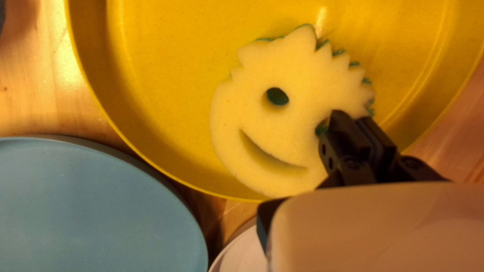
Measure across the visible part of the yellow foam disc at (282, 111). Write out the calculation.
Physical size ≈ 9.5 cm
Edges: (238, 180), (328, 42)
Size in pixels = √((328 − 238)² + (180 − 42)²) = 165 px
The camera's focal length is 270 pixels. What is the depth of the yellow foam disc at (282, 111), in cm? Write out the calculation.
Depth = focal length × physical size ÷ size in pixels = 270 × 9.5 ÷ 165 = 15.5 cm
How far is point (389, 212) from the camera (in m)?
0.07
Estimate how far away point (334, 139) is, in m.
0.14
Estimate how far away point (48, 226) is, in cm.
24.8
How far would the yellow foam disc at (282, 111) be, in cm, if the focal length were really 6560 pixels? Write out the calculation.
Depth = focal length × physical size ÷ size in pixels = 6560 × 9.5 ÷ 165 = 377.7 cm
